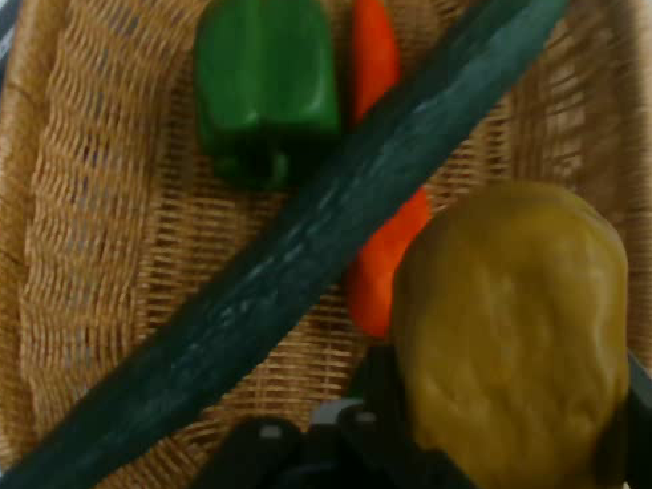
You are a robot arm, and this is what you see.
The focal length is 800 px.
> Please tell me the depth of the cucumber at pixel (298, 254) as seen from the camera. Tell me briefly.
Maybe 11.8 in.
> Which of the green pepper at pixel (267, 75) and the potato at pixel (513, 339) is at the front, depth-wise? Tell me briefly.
The potato is closer to the camera.
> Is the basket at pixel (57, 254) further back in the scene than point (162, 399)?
yes
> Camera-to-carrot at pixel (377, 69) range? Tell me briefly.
About 14.7 in.
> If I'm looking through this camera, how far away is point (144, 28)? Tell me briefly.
About 15.7 in.
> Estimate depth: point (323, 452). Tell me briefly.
About 5.2 in from the camera.
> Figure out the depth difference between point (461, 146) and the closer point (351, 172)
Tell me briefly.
I'd say 3.3 in.
